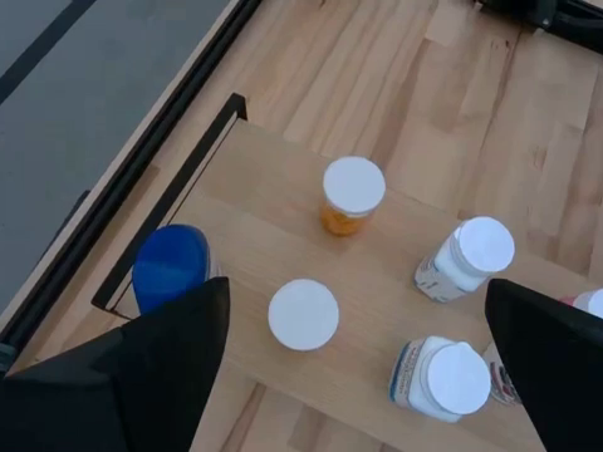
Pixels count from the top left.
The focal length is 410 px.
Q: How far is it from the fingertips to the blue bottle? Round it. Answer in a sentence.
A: The blue bottle sits 15cm from the gripper's fingertips.
